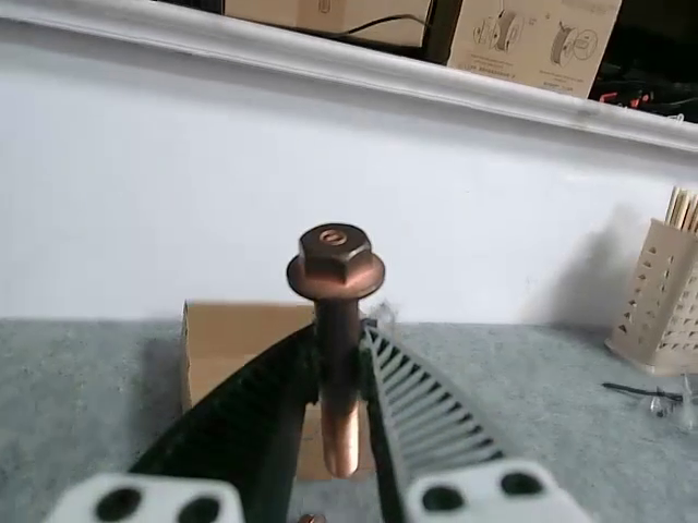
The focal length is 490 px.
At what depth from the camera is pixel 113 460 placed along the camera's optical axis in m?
0.297

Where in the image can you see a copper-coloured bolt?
[337, 317]

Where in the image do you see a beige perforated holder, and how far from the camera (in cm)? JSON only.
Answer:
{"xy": [659, 295], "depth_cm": 65.3}

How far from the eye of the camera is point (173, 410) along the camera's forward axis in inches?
13.85

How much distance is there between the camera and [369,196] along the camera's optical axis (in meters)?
0.497

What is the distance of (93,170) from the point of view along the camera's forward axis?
40.9 centimetres

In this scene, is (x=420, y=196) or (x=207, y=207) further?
(x=420, y=196)

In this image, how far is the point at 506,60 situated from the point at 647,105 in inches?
12.63

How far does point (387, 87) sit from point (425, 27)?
0.322ft

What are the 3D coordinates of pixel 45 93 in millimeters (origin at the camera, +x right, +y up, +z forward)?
(-234, 131, 381)

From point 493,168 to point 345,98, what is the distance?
0.191 meters

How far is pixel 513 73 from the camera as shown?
2.073 ft

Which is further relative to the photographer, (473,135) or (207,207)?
(473,135)

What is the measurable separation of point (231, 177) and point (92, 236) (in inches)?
5.10

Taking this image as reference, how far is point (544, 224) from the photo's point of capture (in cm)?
59.4

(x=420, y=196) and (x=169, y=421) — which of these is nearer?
(x=169, y=421)

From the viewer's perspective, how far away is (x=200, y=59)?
0.410 metres

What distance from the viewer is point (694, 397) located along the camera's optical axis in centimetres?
53.9

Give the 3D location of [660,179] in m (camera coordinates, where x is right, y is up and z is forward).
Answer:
(0.400, 0.107, 0.633)
